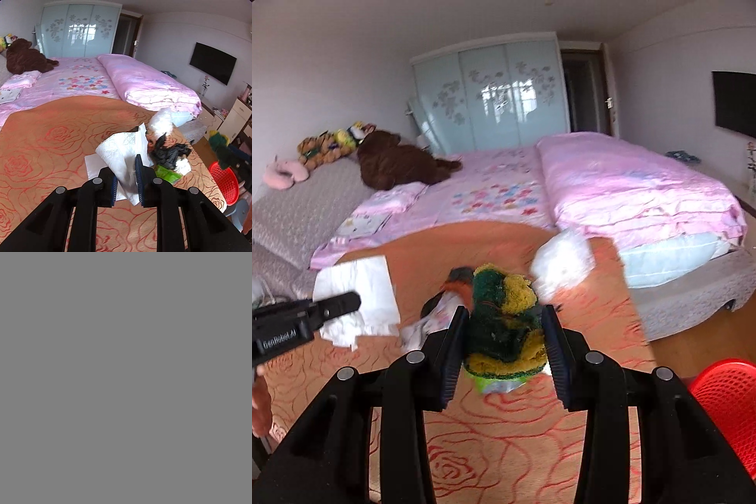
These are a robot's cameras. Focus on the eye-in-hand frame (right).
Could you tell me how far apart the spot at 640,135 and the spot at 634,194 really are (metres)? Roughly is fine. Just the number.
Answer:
3.1
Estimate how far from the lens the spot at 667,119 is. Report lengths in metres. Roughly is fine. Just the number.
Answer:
2.0
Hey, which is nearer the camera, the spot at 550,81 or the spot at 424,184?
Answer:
spot at 424,184
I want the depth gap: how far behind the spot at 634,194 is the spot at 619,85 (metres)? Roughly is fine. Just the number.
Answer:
2.3
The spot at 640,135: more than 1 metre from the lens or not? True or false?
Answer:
True.
